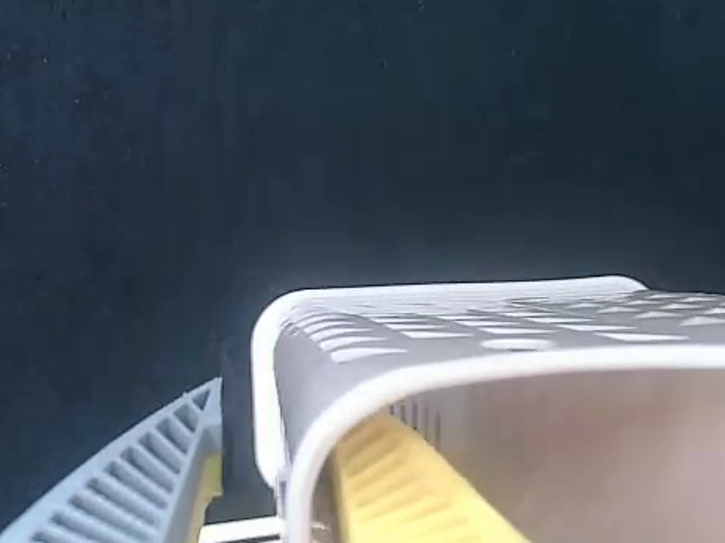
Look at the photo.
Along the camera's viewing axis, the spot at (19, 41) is 9.1 inches out.
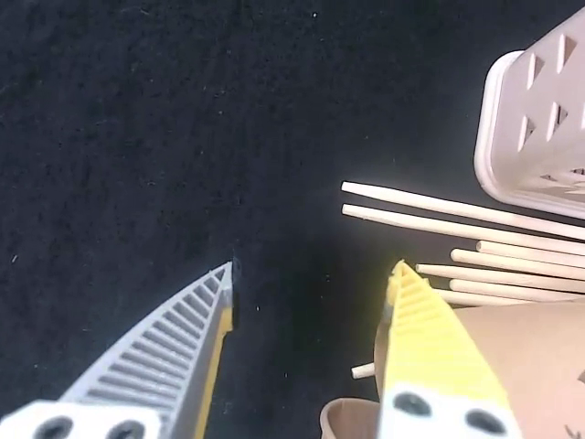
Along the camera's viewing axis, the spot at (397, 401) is 3.1 inches out.
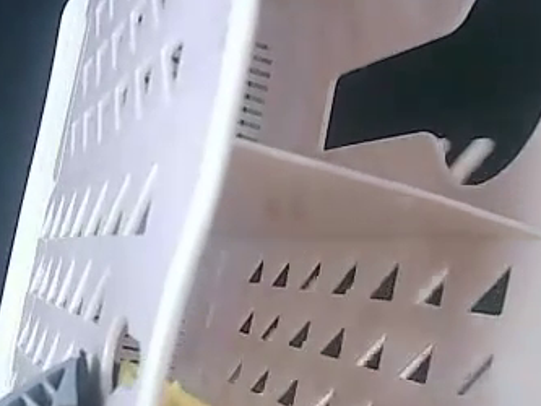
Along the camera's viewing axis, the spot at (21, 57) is 11.5 inches out.
